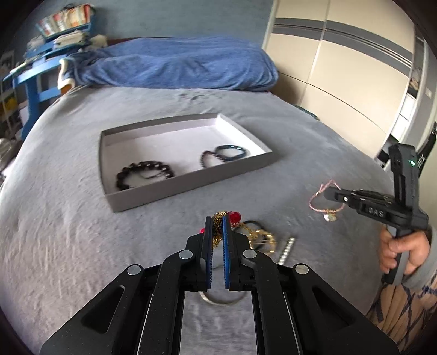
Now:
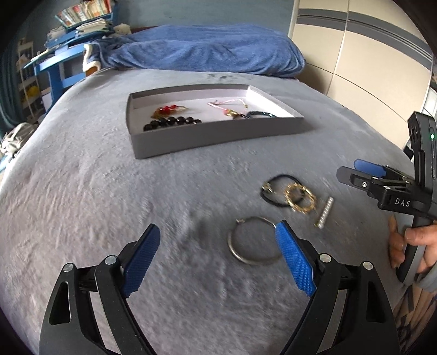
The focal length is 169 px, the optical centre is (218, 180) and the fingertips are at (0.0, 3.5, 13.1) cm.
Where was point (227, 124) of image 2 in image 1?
[194, 175]
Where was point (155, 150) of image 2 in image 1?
[129, 205]
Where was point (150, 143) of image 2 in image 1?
[123, 200]
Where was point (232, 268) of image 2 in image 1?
[204, 309]
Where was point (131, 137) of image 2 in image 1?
[105, 193]
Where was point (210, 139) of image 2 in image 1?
[179, 188]
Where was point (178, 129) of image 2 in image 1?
[148, 186]
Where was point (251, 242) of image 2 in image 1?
[218, 288]
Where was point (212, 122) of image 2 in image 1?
[180, 175]
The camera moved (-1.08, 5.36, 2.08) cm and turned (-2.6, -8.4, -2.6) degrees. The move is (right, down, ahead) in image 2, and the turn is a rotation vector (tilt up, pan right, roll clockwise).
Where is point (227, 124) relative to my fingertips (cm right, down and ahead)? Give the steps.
Match in image 1: (194, 175)
Lens distortion: small
Without the rotation = (194, 175) rotated by (2.6, 8.4, 2.6) degrees = (219, 167)
Parallax in y = 167 − 124 = 43 px
Pixels from centre = 167 − 180 = -13 px
Depth = (focal length × move down − pixels from centre × move ahead) / parallax = (169 × 5.36 − (-13) × 2.08) / 43 = (905.84 − (-27.04)) / 43 = 932.88 / 43 = 21.7 cm
Right of the camera ≈ 1.2 cm
Down from the camera ≈ -7.5 cm
From the fingertips = (right, down, depth) − fingertips = (1.2, -7.5, 21.7) − (0.0, 3.5, 13.1) = (1.2, -11.0, 8.6) cm
Would closing now pinch that exact spot? no
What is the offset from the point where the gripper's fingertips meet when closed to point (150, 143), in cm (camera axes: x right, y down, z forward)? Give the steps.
Match in image 1: (123, 200)
Lens distortion: too large to triangulate
Estimated depth ≈ 17.9 cm
Right of the camera ≈ -7.9 cm
Down from the camera ≈ -4.3 cm
From the fingertips = (right, down, depth) − fingertips = (-7.9, -4.3, 17.9) − (0.0, 3.5, 13.1) = (-7.9, -7.8, 4.8) cm
Would closing now pinch that exact spot? no
